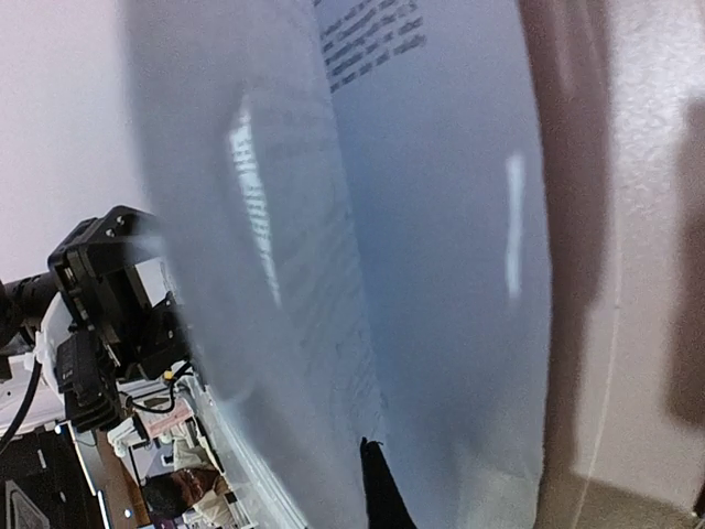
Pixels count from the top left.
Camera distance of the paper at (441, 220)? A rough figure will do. 9 cm
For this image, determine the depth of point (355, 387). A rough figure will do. 11 cm
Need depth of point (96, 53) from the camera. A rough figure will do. 47 cm
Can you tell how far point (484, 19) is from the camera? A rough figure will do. 6 cm
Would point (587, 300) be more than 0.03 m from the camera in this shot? yes
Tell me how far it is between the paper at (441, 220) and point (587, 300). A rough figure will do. 4 cm
